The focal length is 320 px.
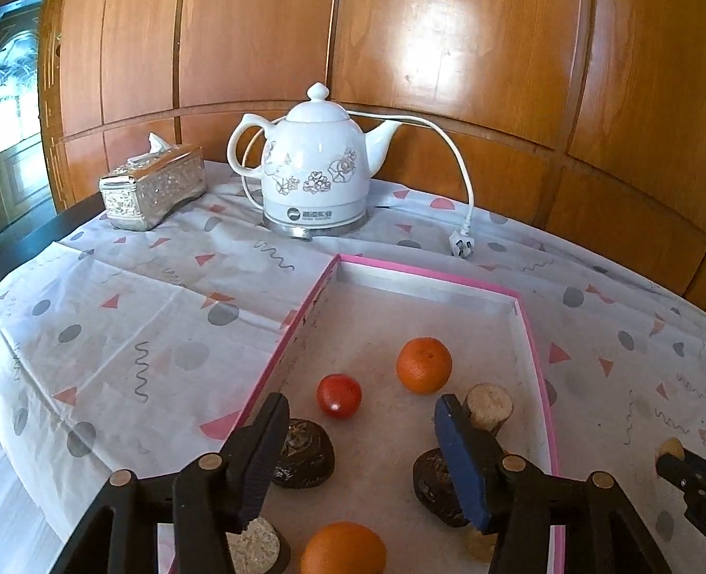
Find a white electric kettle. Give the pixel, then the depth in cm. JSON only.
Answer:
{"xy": [311, 170], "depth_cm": 35.5}

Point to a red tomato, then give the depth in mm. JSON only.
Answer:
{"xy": [338, 394], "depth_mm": 184}

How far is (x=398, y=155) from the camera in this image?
483 millimetres

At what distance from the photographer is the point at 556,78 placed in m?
0.324

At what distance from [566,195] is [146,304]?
0.590 meters

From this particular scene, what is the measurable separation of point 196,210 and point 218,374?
336 mm

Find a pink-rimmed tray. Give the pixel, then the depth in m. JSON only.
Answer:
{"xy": [489, 338], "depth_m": 0.267}

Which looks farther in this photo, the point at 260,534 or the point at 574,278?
the point at 574,278

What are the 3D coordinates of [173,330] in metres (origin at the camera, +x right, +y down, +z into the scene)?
(-0.161, 0.036, 0.252)

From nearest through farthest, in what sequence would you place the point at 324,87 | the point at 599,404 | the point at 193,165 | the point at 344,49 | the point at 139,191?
the point at 599,404, the point at 324,87, the point at 139,191, the point at 344,49, the point at 193,165

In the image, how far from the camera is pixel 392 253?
354mm

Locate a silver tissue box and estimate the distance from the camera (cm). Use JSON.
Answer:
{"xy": [152, 188], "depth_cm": 40.3}

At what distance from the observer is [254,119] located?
36.5 centimetres

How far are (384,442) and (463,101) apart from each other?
46.0 cm

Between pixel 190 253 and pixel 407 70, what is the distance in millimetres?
406

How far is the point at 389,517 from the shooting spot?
0.461 ft

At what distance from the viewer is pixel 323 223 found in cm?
39.9

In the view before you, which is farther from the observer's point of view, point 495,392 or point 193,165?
point 193,165

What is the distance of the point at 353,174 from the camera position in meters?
0.375

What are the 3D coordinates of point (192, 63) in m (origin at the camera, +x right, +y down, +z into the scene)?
(-0.336, -0.477, 0.487)

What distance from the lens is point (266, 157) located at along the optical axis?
1.215ft
